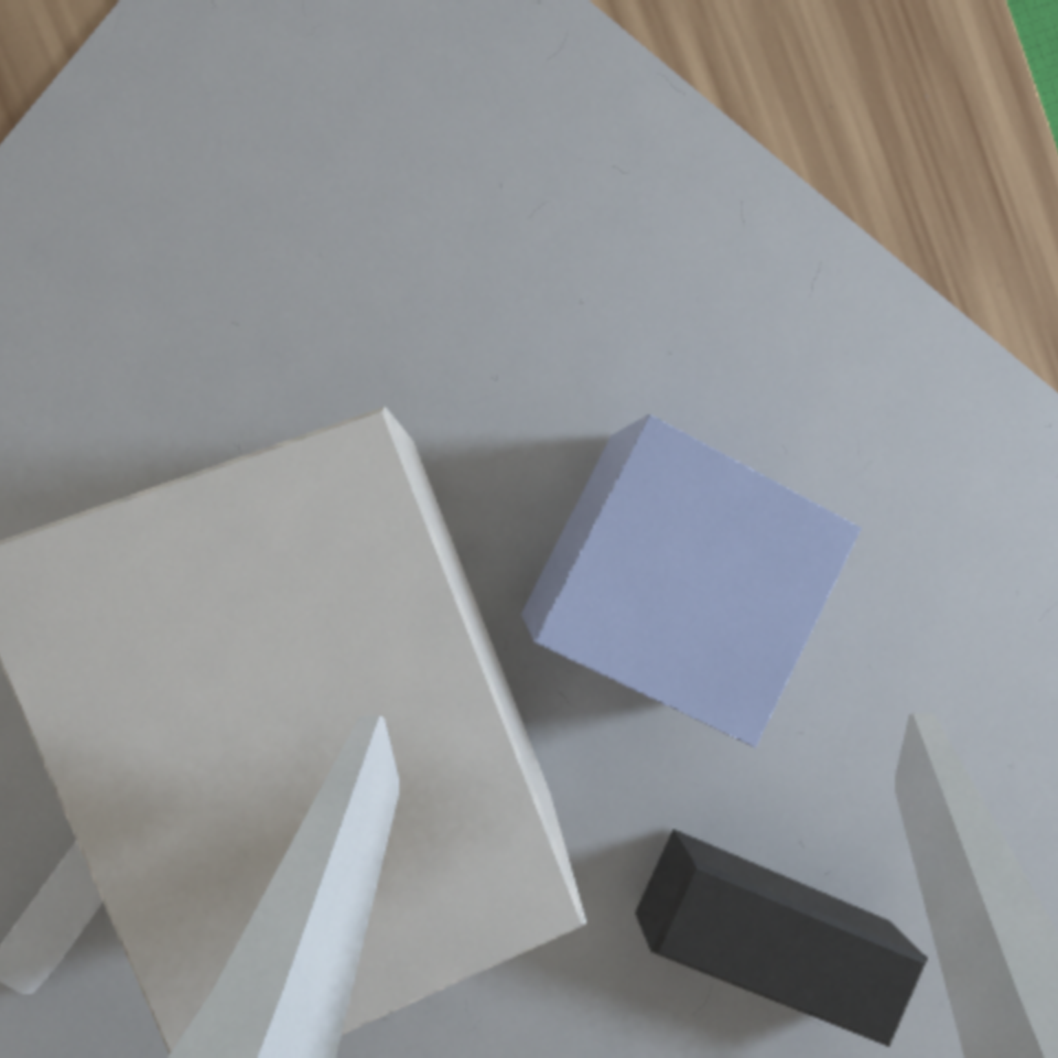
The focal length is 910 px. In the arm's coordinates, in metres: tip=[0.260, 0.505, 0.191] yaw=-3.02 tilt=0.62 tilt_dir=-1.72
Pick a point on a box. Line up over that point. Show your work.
Box: pixel (247, 695)
Spot straight below the gripper: (568, 645)
Offset right in the image ≈ -0.060 m
Offset up in the image ≈ 0.004 m
Image right, in the arm's axes = (cos(yaw), sin(yaw)) = (cos(-3.02), sin(-3.02)) = (-0.993, -0.121)
Image up, in the arm's axes = (-sin(yaw), cos(yaw)) = (0.121, -0.993)
Move = offset right × image right + offset up × image up = -0.060 × (-0.993, -0.121) + 0.004 × (0.121, -0.993) = (0.060, 0.003) m
Goal = tip + move = (0.260, 0.505) + (0.060, 0.003) = (0.320, 0.508) m
Distance to move = √(0.060² + 0.003²) = 0.060 m
Lined up to begin with (within 0.02 m)? 0.060 ≥ 0.02, so no
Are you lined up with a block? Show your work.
Block: pixel (688, 578)
Spot straight below the gripper: (568, 645)
Offset right in the image ≈ 0.019 m
Offset up in the image ≈ 0.020 m
Image right, in the arm's axes = (cos(yaw), sin(yaw)) = (cos(-3.02), sin(-3.02)) = (-0.993, -0.121)
Image up, in the arm's axes = (-sin(yaw), cos(yaw)) = (0.121, -0.993)
Move = offset right × image right + offset up × image up = 0.019 × (-0.993, -0.121) + 0.020 × (0.121, -0.993) = (-0.016, -0.022) m
Goal = tip + move = (0.260, 0.505) + (-0.016, -0.022) = (0.244, 0.483) m
Distance to move = √((-0.016)² + (-0.022)²) = 0.027 m
Lined up (within 0.02 m)? 0.027 ≥ 0.02, so no
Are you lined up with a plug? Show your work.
Plug: pixel (47, 926)
Spot straight below the gripper: (568, 645)
Offset right in the image ≈ -0.121 m
Offset up in the image ≈ -0.060 m
Image right, in the arm's axes = (cos(yaw), sin(yaw)) = (cos(-3.02), sin(-3.02)) = (-0.993, -0.121)
Image up, in the arm's axes = (-sin(yaw), cos(yaw)) = (0.121, -0.993)
Move = offset right × image right + offset up × image up = -0.121 × (-0.993, -0.121) + (-0.060) × (0.121, -0.993) = (0.113, 0.074) m
Goal = tip + move = (0.260, 0.505) + (0.113, 0.074) = (0.373, 0.579) m
Distance to move = √(0.113² + 0.074²) = 0.135 m
Lined up (within 0.02 m)? 0.135 ≥ 0.02, so no
